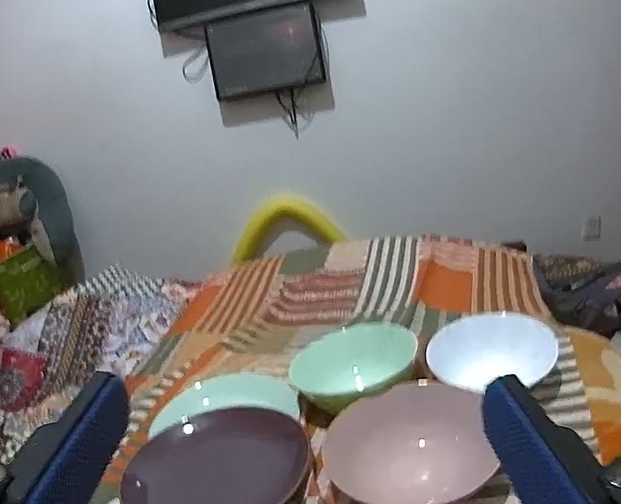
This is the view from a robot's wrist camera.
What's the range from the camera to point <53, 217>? 164.2 centimeters
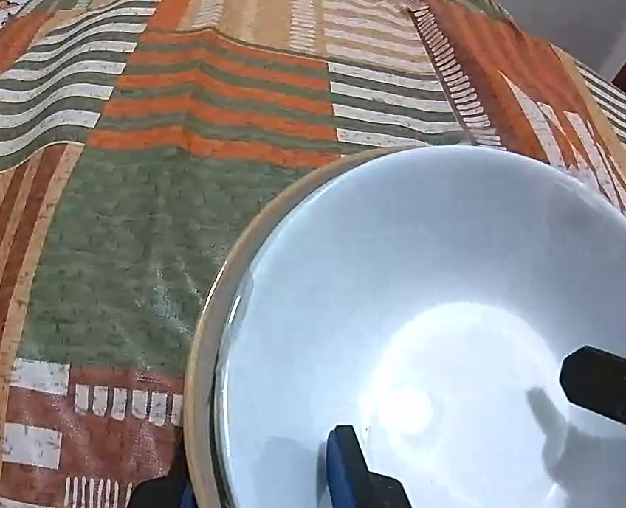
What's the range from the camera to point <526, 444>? 13.1 centimeters
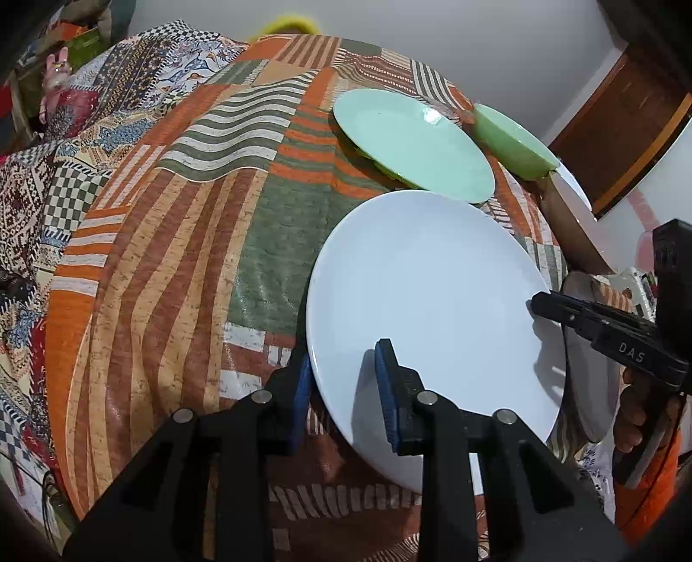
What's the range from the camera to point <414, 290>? 14.8 centimeters
